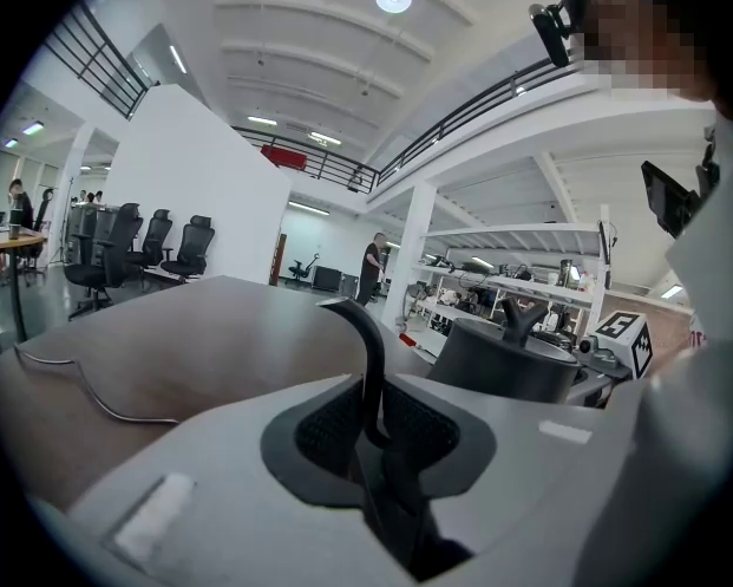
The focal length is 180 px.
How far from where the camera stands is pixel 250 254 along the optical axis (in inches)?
88.60

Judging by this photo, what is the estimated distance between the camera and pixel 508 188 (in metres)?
1.78

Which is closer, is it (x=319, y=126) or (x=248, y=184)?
(x=248, y=184)

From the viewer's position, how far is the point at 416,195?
217.4 centimetres

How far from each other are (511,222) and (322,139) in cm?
633.5

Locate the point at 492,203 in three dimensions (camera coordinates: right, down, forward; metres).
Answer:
(2.002, -1.422, 2.287)

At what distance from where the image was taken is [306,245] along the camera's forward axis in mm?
4434

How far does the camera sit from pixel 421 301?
6.198 feet

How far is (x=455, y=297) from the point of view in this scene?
15.173 ft

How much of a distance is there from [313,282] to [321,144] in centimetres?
511.4

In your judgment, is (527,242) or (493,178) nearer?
(527,242)

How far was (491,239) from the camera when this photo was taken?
4.571ft

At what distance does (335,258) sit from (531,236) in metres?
4.25

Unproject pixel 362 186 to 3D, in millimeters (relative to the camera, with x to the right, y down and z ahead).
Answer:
(-96, -2751, 4138)

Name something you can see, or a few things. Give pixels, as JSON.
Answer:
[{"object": "thin dark curved strip", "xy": [368, 352]}]

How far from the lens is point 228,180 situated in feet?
6.07

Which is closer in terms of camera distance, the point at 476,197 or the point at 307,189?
the point at 476,197

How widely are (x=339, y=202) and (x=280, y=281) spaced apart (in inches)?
93.39
